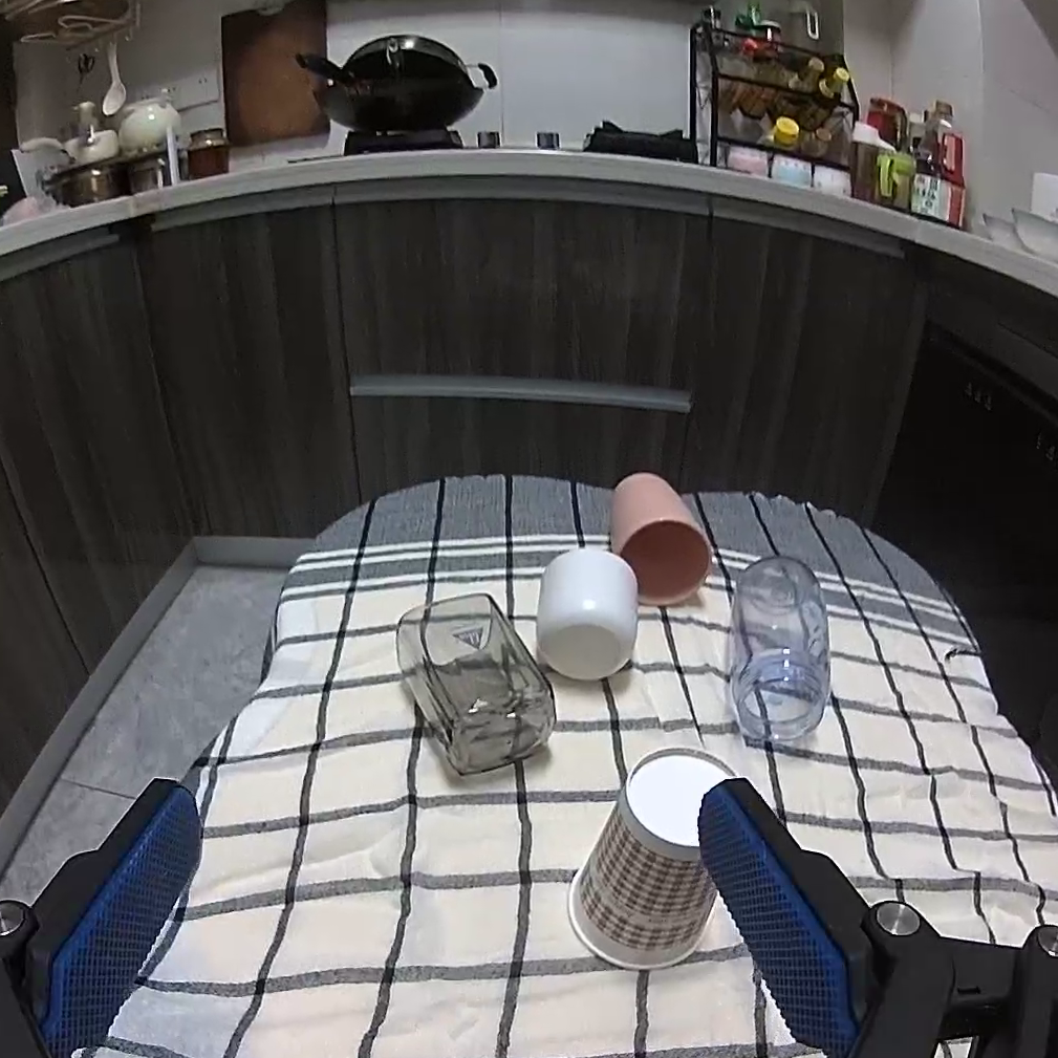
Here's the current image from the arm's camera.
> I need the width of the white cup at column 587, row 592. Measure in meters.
0.063 m
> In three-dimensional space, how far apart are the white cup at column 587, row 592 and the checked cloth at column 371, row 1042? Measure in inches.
11.0 in
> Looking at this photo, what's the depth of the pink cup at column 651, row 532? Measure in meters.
0.458 m
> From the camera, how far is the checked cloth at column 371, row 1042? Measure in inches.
9.1 in
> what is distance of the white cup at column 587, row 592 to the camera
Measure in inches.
15.4 in
